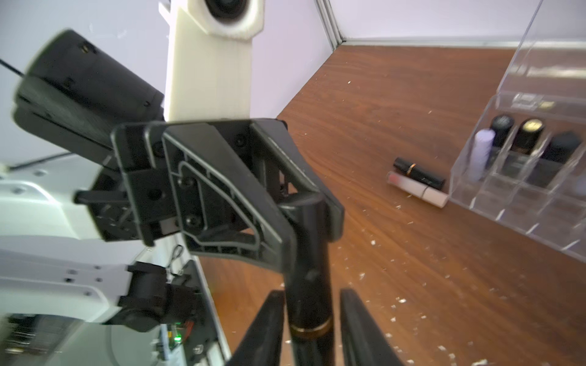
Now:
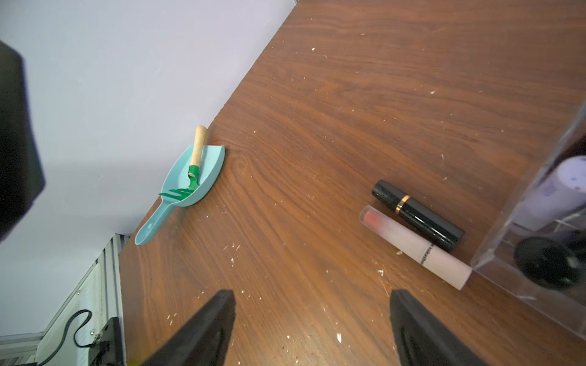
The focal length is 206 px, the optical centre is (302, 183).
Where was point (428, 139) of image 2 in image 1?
[427, 137]
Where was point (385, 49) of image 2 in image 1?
[400, 85]
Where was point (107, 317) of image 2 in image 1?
[186, 259]
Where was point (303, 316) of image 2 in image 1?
[349, 235]
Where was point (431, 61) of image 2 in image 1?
[429, 94]
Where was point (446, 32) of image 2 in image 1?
[439, 78]
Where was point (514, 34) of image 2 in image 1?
[478, 82]
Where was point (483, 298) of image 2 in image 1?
[454, 211]
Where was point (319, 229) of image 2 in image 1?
[358, 189]
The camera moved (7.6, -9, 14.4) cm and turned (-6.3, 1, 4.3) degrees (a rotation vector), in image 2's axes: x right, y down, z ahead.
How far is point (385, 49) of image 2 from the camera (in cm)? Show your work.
In image 1: (400, 85)
Lens distortion: small, but non-square pixels can throw off triangulation
Depth ≈ 30.3 cm
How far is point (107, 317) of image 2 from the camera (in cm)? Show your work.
In image 1: (186, 259)
Lens distortion: small, but non-square pixels can throw off triangulation
Depth ≈ 38.8 cm
